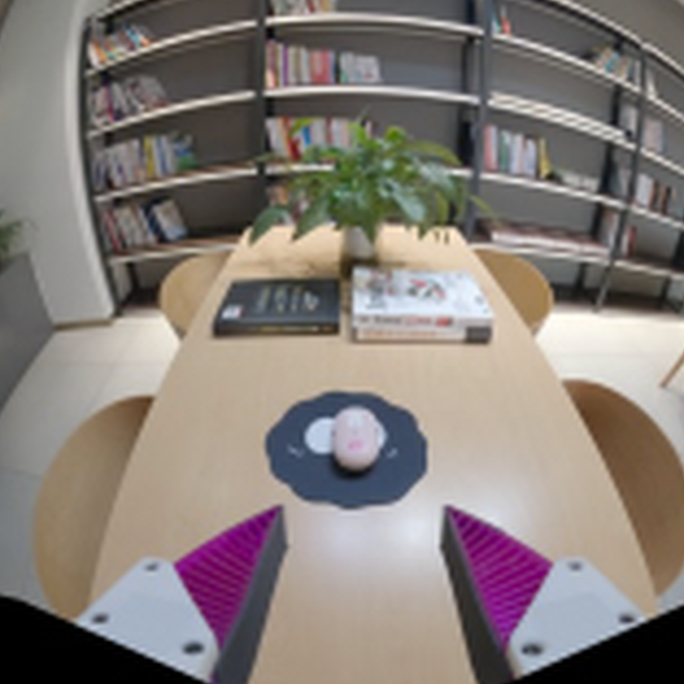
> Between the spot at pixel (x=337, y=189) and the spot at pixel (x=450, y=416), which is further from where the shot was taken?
The spot at pixel (x=337, y=189)
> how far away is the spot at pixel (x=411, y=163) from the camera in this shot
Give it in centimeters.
Approximately 76.9 cm
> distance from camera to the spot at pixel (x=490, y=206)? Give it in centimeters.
Approximately 221.7 cm
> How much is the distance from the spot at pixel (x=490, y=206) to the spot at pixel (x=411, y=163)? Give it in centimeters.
Approximately 171.9 cm
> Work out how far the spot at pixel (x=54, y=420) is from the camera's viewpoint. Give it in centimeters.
Approximately 154.7 cm
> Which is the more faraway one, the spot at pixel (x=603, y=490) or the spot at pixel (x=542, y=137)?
The spot at pixel (x=542, y=137)
